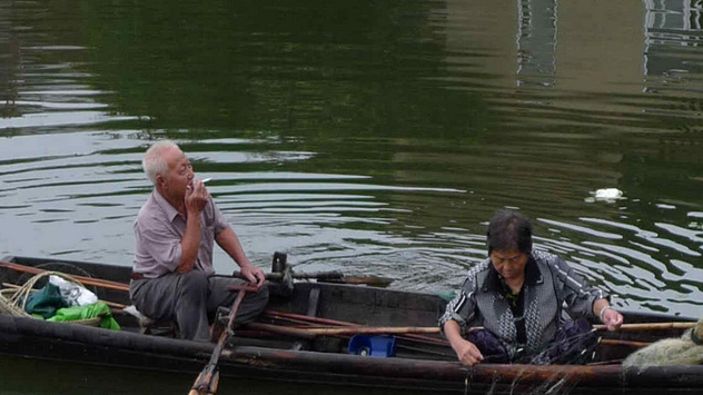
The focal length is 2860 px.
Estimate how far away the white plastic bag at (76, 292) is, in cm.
1893.7
